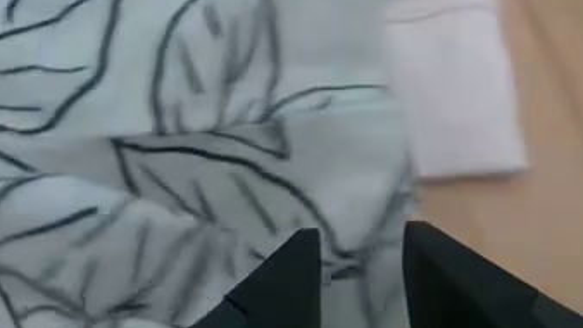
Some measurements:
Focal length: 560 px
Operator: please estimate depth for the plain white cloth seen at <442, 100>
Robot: Roughly 13.8 cm
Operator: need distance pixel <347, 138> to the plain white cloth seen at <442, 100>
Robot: Roughly 2.9 cm
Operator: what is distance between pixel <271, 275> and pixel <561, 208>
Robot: Roughly 8.0 cm
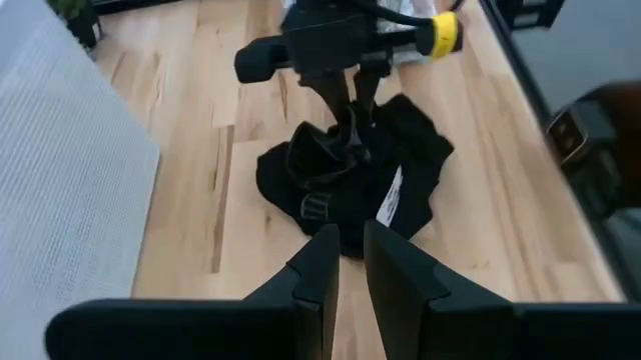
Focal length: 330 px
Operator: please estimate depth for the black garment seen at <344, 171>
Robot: Roughly 31.7 cm
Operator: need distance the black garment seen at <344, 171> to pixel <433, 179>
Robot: Roughly 9.8 cm
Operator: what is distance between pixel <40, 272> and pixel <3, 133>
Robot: Roughly 10.1 cm
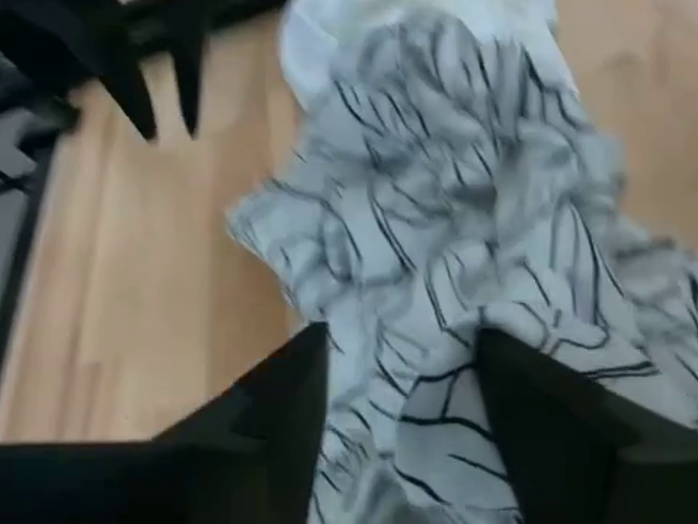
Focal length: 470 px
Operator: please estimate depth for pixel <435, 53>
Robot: Roughly 17.8 cm
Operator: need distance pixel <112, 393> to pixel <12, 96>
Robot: Roughly 32.0 cm
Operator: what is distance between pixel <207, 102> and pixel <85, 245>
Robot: Roughly 13.6 cm
